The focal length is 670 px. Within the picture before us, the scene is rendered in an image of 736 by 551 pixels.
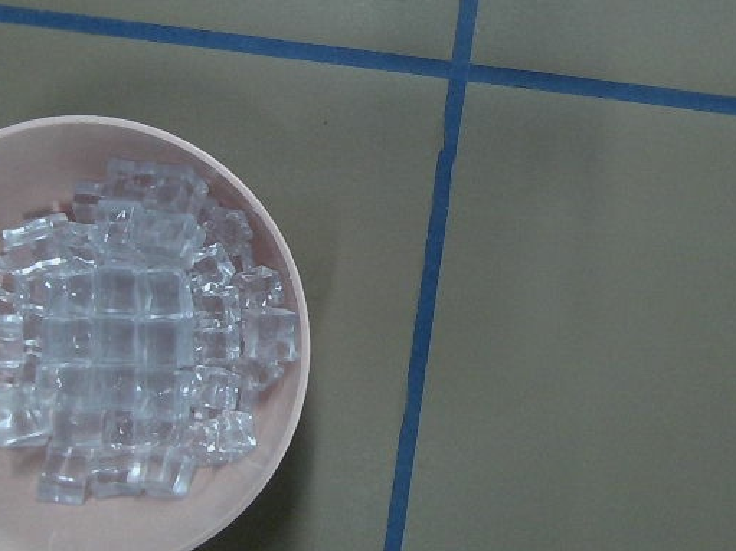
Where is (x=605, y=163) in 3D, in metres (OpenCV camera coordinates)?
(0.135, -0.064, 0.374)

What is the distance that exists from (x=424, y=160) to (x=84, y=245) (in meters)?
0.19

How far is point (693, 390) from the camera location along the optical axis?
37.6cm

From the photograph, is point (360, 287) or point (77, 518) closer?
point (77, 518)

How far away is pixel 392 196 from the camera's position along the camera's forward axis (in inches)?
14.95

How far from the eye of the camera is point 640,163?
37.3 centimetres

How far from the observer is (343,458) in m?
0.39

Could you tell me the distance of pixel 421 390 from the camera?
1.255 ft

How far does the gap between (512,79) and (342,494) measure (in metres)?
0.26

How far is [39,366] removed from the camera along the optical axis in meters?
0.33

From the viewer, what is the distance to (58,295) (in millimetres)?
331

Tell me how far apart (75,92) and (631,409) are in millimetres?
367

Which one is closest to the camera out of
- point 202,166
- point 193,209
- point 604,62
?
point 202,166

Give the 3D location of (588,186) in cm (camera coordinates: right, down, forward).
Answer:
(12.5, -5.1, 37.5)

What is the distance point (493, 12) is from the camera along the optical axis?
1.227ft

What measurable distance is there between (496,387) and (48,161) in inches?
10.33

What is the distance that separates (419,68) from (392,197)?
0.07m

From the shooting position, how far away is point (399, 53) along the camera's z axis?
0.38 metres

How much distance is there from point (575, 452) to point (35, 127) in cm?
32.3

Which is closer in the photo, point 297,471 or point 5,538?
point 5,538

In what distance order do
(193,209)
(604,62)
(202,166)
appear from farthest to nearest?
(604,62)
(193,209)
(202,166)

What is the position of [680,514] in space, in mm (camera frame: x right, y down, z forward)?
(178, 136, 379)

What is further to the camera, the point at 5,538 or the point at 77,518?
the point at 77,518
